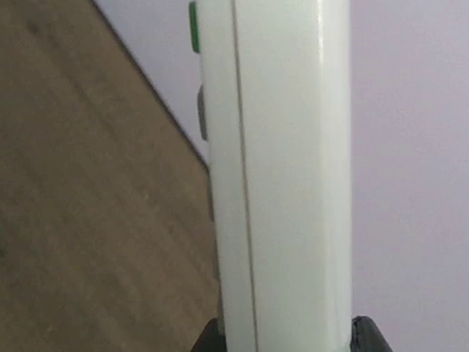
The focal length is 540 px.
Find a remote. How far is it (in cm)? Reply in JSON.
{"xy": [277, 101], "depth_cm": 6.1}
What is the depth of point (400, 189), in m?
0.530
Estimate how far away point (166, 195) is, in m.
0.447
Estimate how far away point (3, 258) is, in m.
0.291
